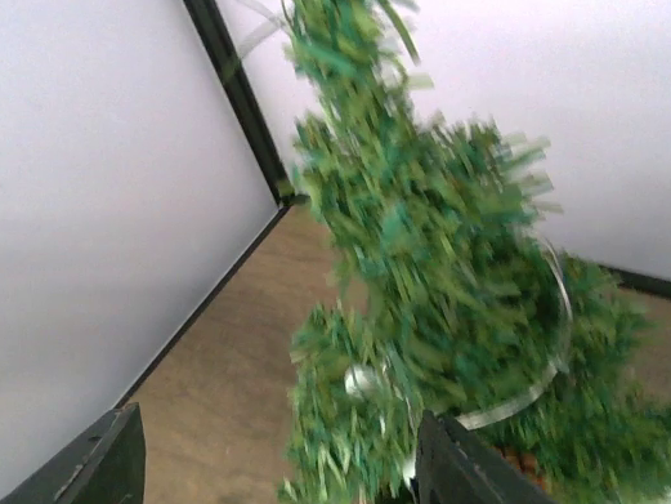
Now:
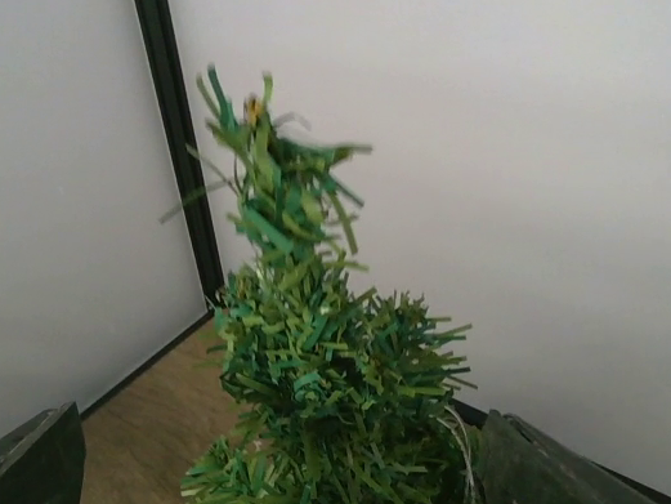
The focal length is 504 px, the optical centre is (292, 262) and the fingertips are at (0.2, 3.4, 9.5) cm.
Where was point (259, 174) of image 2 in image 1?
[307, 0]
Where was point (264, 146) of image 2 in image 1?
out of view
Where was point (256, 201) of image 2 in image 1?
[310, 35]
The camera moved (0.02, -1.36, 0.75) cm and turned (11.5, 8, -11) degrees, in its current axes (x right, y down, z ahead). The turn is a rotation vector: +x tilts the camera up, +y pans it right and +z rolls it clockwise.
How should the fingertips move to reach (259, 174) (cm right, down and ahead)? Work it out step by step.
In image 1: (307, 0)
Lens distortion: small
With the camera's turn undone = (307, 0) rotated by (-11.5, -8, 11) degrees = (275, 118)
Shift in y = 118 - 174 = -56 px
Pixels from centre = 118 - 262 = -144 px
Depth = (focal length * move down - pixels from centre * move ahead) / shift = (504 * (-1.36) - (-144) * 0.75) / (-56) = (-685.44 - (-108)) / (-56) = -577.44 / (-56) = 10.3 cm
Right of the camera = (x - centre x) * depth / focal length = (259 - 292) * 10.3 / 504 = -0.7 cm
Down from the camera = (y - centre y) * depth / focal length = (174 - 262) * 10.3 / 504 = -1.8 cm
Offset = (right, down, depth) - fingertips = (-0.7, -1.8, 10.3) - (0.2, 3.4, 9.5) = (-0.9, -5.2, 0.8) cm
If I closed now, would that point be between the fingertips? no
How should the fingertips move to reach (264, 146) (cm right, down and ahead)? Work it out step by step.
In image 1: out of view, so can't triangulate
Depth by eye ≈ 9.4 cm
Right of the camera = (x - centre x) * depth / focal length = (264 - 292) * 9.4 / 504 = -0.5 cm
Down from the camera = (y - centre y) * depth / focal length = (146 - 262) * 9.4 / 504 = -2.2 cm
Offset = (right, down, depth) - fingertips = (-0.5, -2.2, 9.4) - (0.2, 3.4, 9.5) = (-0.7, -5.6, -0.1) cm
If I closed now, would that point be between the fingertips? no
